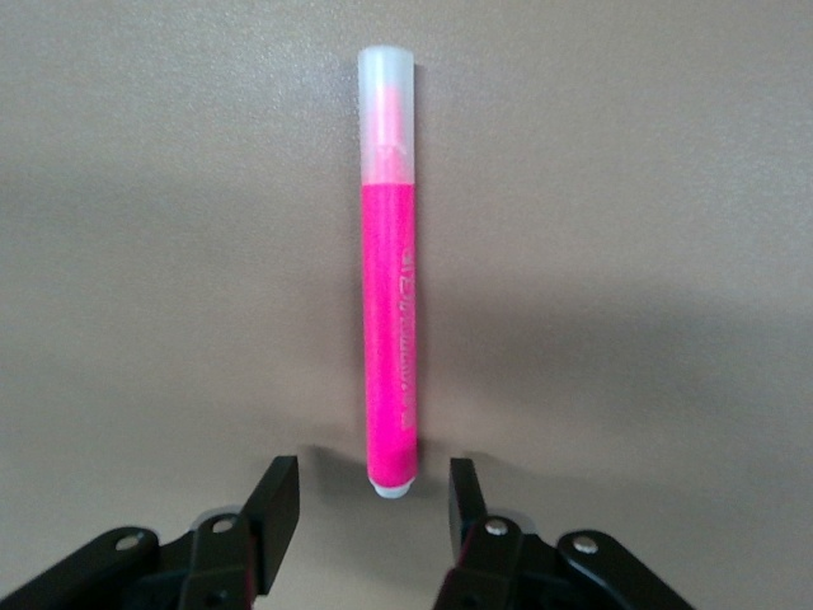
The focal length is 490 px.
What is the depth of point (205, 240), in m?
0.154
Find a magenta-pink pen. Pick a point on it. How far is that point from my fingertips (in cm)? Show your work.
Where the fingertips would meet: pixel (377, 486), depth ≈ 16.4 cm
Magenta-pink pen: pixel (385, 66), depth ≈ 13.1 cm
Forward = object depth - fingertip depth = 13.1 - 16.4 = -3.3 cm
Right of the fingertips ≈ 0.4 cm
Down from the fingertips ≈ -12.4 cm
Straight-line distance = √(forward² + right² + down²) = √((-3.3)² + 0.4² + (-12.4)²) = 12.8 cm
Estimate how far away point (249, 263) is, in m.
0.154
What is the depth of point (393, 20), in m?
0.136
